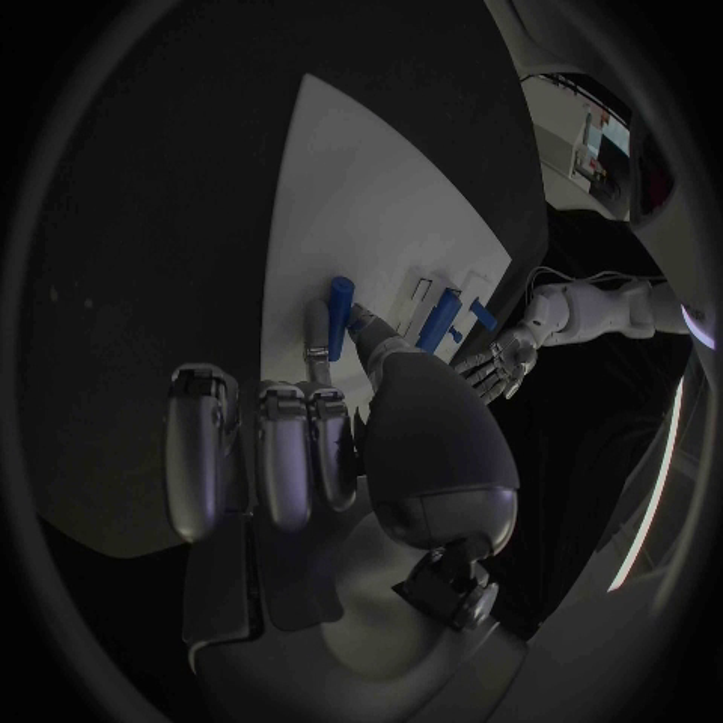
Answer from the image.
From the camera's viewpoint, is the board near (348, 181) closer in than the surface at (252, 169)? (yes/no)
No.

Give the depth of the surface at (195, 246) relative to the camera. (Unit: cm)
6.9 cm.

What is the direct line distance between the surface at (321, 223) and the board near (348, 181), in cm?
2.4 cm.

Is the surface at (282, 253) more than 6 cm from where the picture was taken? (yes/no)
Yes.

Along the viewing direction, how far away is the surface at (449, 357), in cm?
38.0 cm.

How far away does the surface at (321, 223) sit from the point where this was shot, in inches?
3.9 in.

